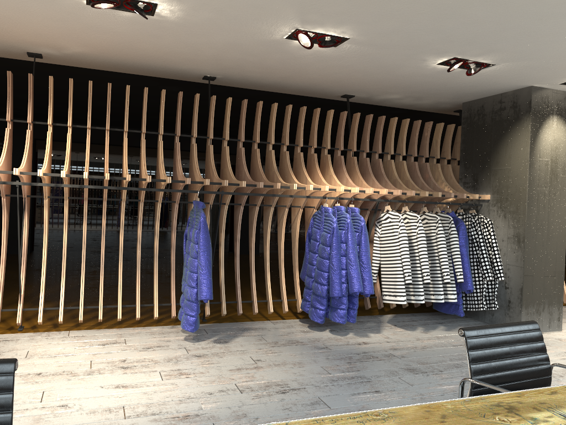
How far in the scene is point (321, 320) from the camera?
5.19 meters

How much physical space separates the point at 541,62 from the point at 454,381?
303 cm

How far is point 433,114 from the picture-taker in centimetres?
806

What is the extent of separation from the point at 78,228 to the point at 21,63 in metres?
6.04

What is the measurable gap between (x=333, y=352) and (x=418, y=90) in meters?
3.29

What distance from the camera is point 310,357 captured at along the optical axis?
4.33m

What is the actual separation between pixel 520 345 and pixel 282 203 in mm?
3860

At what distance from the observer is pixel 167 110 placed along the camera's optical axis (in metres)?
8.76

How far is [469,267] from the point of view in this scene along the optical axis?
5.56 m

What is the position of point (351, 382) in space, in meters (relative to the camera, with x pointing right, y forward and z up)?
(0.53, 3.77, -1.37)

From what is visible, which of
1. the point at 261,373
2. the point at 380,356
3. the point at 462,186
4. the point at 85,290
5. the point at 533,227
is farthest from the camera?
the point at 85,290

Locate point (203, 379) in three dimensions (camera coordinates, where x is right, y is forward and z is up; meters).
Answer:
(-0.60, 3.70, -1.32)

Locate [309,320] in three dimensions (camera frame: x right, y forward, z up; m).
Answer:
(0.31, 5.69, -1.35)

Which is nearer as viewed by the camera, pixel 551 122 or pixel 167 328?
pixel 167 328

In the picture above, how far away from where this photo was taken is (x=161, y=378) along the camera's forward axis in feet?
12.1

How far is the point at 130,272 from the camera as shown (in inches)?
344

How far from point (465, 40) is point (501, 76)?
4.27 feet

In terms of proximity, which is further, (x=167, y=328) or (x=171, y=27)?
(x=167, y=328)

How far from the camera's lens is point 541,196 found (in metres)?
5.55

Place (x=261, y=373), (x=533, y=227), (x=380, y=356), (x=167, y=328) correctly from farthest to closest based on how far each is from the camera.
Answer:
1. (x=533, y=227)
2. (x=167, y=328)
3. (x=380, y=356)
4. (x=261, y=373)

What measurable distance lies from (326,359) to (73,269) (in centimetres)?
609

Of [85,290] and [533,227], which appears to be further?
[85,290]

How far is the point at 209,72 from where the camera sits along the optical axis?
551cm
